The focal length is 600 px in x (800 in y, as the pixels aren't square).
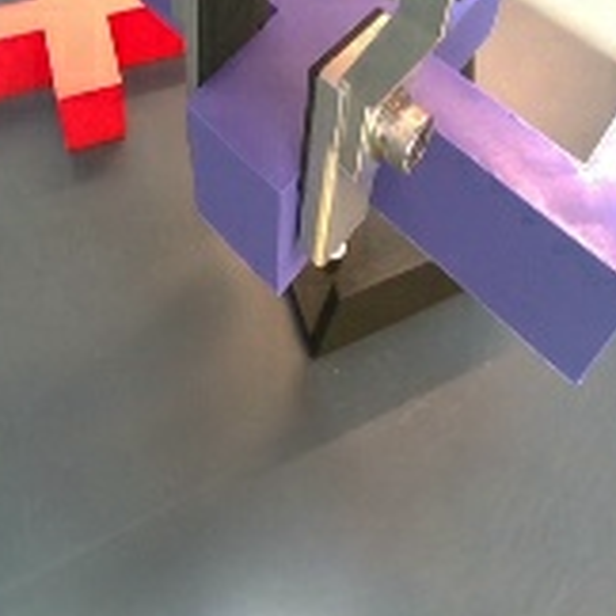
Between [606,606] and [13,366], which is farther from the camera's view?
[606,606]

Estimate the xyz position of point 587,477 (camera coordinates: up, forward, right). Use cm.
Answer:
(-5.7, 28.5, 12.5)

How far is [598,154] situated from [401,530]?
0.15 m

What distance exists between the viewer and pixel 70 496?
0.763 feet

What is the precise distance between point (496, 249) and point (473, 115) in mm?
25

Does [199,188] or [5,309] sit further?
[5,309]

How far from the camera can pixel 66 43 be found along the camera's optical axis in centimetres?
26.6

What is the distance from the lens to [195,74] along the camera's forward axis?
14.6 cm

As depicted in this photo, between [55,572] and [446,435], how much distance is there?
17.2 centimetres

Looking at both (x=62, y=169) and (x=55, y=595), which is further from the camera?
(x=62, y=169)

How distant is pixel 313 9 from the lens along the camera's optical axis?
161 millimetres

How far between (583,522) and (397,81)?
0.22m

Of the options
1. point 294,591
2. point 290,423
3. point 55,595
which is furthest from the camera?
point 290,423

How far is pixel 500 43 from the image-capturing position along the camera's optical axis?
0.18 metres

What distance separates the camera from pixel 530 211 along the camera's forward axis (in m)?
0.14

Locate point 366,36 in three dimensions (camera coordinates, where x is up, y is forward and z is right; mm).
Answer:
(42, 124, 12)

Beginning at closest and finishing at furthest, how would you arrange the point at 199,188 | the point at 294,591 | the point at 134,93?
the point at 199,188
the point at 294,591
the point at 134,93

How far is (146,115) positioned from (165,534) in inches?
6.23

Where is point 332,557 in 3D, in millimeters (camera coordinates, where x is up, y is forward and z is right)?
(-76, 249, 10)

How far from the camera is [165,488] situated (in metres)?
0.24

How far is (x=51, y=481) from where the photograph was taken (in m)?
0.23

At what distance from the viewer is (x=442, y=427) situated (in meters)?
0.28

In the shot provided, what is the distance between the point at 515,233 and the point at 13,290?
0.21 m
